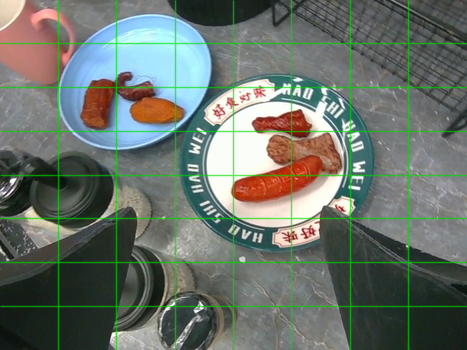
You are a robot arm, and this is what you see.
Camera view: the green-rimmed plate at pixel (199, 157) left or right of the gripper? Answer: Left.
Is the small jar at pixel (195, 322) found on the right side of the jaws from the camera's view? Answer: Nope.
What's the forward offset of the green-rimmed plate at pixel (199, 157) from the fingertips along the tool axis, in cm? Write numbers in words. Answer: Sixteen centimetres.
